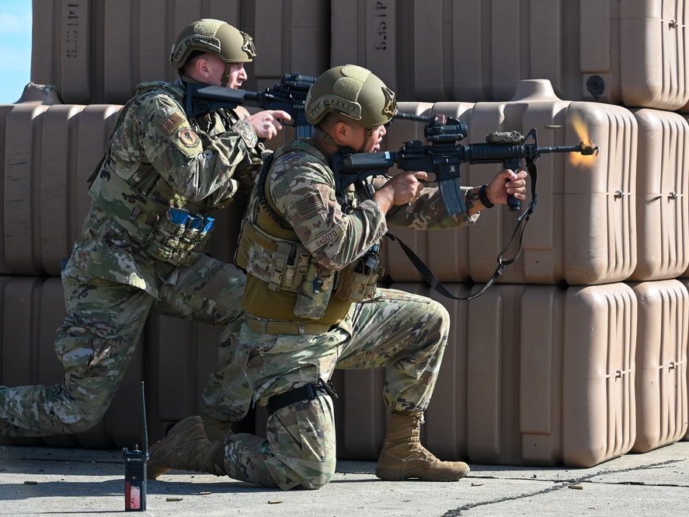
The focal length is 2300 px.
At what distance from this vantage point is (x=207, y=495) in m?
8.76

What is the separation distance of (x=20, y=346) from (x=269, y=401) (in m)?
2.57

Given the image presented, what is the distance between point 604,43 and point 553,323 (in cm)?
131

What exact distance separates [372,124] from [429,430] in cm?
187

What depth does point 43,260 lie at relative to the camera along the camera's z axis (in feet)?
36.7

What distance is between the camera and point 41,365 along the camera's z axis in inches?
439

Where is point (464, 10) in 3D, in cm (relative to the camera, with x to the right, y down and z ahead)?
(56, -116, 1075)

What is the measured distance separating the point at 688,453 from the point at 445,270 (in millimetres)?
1480

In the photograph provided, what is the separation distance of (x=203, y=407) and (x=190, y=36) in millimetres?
1662

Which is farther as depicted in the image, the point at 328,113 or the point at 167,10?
the point at 167,10

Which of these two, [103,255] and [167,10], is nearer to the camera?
[103,255]

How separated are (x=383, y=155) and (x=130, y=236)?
1.41m

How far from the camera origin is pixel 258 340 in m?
9.09

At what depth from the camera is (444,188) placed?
9365 millimetres

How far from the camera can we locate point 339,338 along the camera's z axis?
9.28 m

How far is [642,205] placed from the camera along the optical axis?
10431mm

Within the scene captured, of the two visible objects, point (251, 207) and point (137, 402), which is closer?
point (251, 207)

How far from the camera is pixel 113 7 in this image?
11.7 m

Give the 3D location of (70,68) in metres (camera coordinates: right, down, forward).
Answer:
(-1.42, -0.98, 11.87)

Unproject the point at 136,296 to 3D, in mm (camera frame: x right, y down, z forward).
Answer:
(-908, 166, 10020)

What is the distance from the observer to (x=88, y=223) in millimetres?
10060
